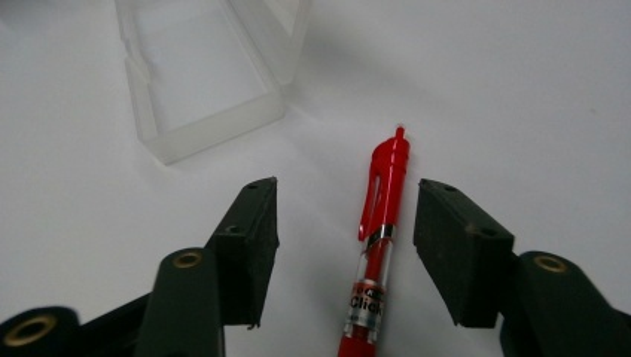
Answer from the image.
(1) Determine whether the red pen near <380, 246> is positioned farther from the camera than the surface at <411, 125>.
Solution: No.
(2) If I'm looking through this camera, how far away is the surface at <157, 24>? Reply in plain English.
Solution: Roughly 9.5 in.
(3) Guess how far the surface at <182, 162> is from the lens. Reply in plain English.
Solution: 6.5 in.
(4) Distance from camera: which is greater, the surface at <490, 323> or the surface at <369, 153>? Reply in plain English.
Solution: Farther: the surface at <369, 153>
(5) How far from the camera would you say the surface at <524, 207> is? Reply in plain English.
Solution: 5.2 in, roughly.
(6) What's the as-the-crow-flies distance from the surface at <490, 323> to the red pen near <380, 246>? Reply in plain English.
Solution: Roughly 2.1 in in a straight line.
